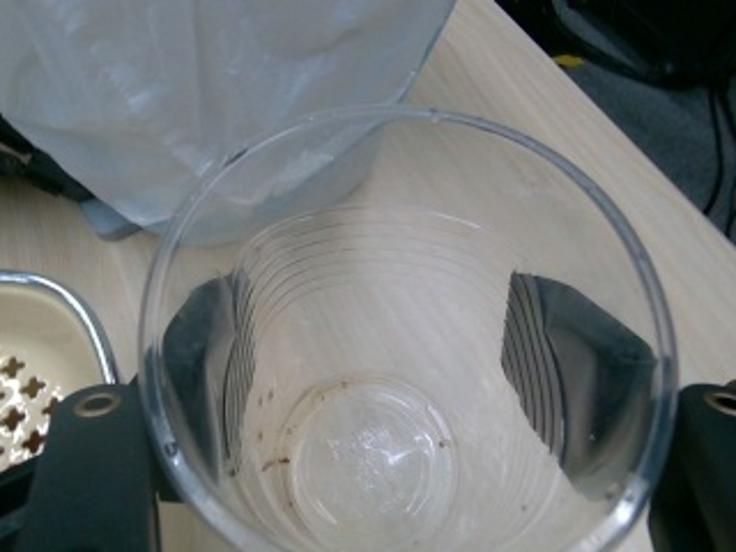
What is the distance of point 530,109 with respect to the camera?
434 mm

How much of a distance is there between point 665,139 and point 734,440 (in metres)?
1.630

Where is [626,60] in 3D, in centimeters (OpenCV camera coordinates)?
(79.2, -66.1, 158.2)

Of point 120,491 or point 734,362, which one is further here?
point 734,362

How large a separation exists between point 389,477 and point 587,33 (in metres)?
1.819

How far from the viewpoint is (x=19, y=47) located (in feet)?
0.613

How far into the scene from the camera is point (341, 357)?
0.541 ft

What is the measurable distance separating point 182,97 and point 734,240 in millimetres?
1452

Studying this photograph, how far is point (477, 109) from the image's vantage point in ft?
1.396

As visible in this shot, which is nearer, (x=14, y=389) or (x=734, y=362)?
(x=14, y=389)

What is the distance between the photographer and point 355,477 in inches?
5.75

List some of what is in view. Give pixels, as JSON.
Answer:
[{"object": "cup", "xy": [401, 346]}]

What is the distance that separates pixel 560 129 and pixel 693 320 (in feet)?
0.593

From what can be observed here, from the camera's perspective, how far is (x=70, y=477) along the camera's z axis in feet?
0.178

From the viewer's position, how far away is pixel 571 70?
155.0 centimetres

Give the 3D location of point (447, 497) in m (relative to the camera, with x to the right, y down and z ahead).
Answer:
(0.022, 0.062, 0.141)

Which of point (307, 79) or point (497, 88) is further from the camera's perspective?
point (497, 88)

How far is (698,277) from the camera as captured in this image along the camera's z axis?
0.363 meters
